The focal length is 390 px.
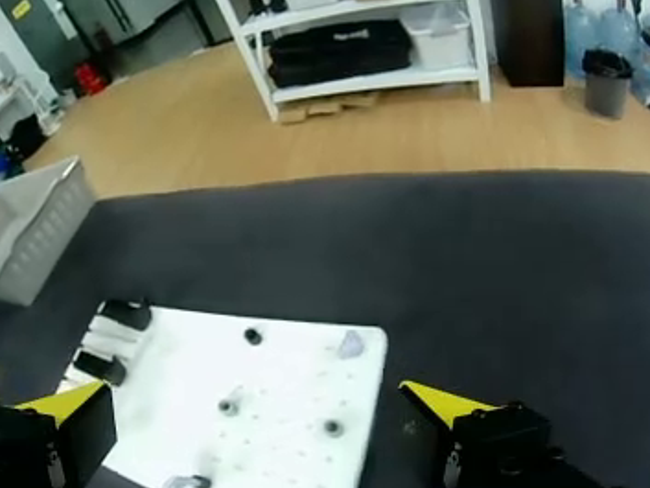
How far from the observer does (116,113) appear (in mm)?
3028

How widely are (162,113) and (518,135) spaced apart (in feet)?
7.830

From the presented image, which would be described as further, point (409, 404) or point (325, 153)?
point (325, 153)

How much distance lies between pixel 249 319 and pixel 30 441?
26.3 cm

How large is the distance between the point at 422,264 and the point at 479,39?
1631mm

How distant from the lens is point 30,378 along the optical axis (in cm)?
33.2

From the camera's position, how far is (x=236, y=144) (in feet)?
6.537

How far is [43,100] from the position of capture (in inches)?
136.19

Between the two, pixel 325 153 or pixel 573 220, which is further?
pixel 325 153

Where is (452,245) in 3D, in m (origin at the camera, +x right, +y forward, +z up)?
(0.107, 0.316, -0.001)

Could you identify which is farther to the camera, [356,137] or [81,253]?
[356,137]

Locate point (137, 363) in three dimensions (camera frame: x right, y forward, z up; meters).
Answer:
(-0.166, 0.309, -0.108)

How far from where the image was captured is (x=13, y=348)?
37.0 cm

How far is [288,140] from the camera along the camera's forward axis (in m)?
1.874

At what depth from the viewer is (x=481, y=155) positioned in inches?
57.35

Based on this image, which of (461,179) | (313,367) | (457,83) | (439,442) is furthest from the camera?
(457,83)

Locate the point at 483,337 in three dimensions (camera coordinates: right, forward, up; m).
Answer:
(0.114, 0.257, -0.065)

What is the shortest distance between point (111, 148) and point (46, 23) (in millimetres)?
2305

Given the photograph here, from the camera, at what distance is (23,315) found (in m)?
0.410

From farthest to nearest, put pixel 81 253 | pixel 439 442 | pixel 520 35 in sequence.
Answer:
1. pixel 520 35
2. pixel 81 253
3. pixel 439 442

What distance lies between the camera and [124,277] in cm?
40.1

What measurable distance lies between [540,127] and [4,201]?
1.875 meters

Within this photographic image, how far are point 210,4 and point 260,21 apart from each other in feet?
6.712
